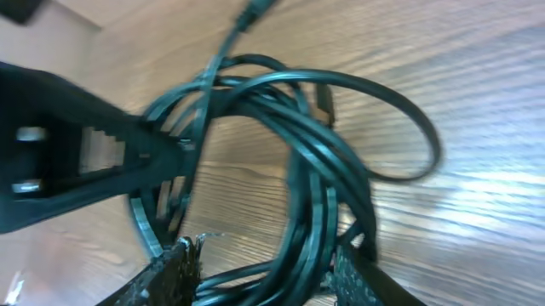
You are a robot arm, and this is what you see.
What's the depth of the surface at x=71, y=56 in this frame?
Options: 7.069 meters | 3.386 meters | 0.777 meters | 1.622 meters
0.777 meters
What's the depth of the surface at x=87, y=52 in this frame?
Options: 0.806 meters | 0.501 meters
0.806 meters
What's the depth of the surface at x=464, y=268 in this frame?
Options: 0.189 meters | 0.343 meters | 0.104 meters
0.189 meters
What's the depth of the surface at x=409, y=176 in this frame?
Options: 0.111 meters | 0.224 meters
0.224 meters
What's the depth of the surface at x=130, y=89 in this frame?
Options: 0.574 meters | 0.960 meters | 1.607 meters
0.574 meters
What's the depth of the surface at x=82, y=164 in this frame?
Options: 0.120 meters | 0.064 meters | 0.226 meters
0.120 meters
